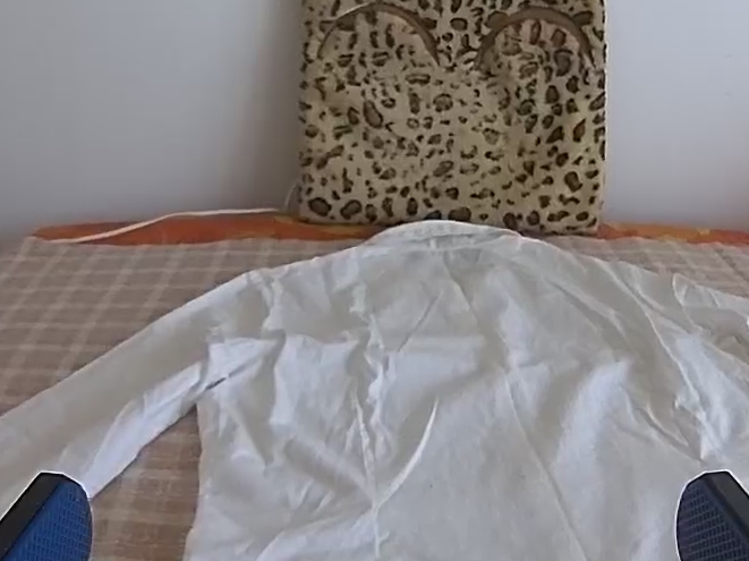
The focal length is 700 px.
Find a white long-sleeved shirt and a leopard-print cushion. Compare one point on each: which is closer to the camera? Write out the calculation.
White long-sleeved shirt: pixel (457, 486), depth ≈ 41.1 cm
Leopard-print cushion: pixel (451, 94), depth ≈ 79.3 cm
Comparison: 41.1 < 79.3
Closer: white long-sleeved shirt
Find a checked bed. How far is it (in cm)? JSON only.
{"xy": [58, 315], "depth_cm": 61.0}
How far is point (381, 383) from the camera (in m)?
0.504
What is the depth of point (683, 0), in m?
0.804
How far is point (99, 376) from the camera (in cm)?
51.5
